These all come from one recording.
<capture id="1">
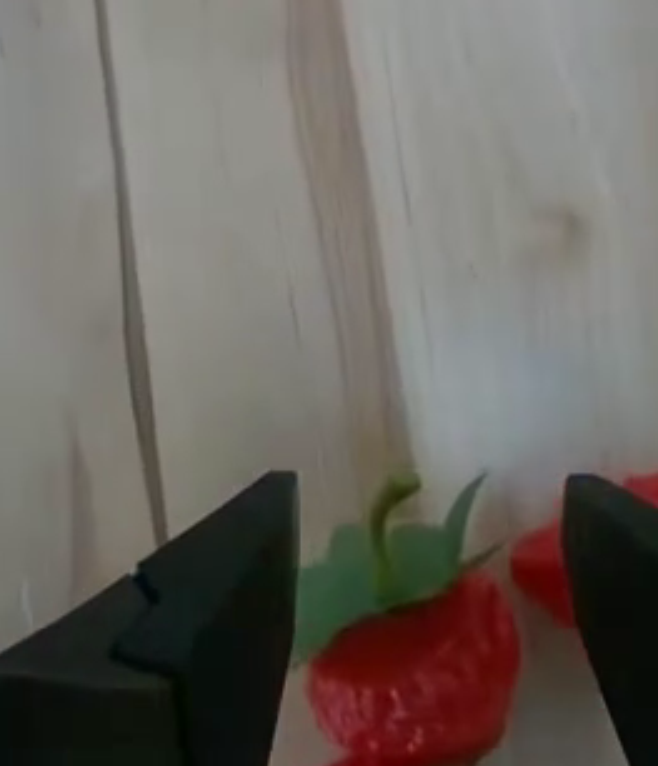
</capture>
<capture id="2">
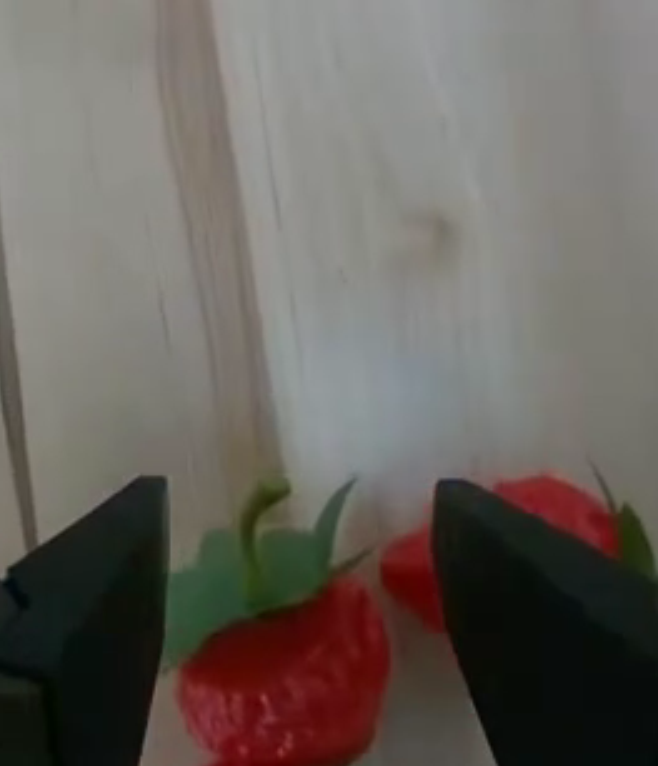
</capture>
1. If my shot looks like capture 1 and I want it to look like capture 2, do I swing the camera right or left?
right
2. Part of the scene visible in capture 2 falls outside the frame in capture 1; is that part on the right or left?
right
